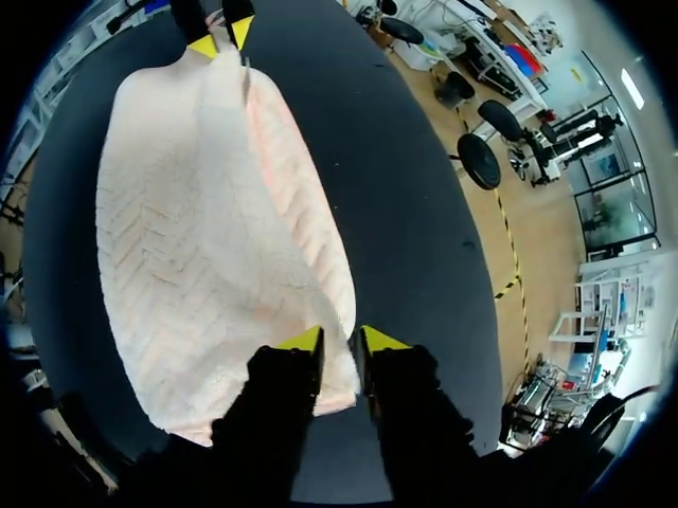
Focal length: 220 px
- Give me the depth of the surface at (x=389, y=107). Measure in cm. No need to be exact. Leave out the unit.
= 23
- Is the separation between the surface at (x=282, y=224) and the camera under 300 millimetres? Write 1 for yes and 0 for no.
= 1
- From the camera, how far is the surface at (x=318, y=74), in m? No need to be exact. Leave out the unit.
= 0.21
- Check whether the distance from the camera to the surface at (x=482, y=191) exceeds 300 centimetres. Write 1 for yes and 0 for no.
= 0
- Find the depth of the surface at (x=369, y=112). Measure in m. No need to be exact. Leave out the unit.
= 0.22
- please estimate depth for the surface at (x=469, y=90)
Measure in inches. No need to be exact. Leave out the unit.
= 43
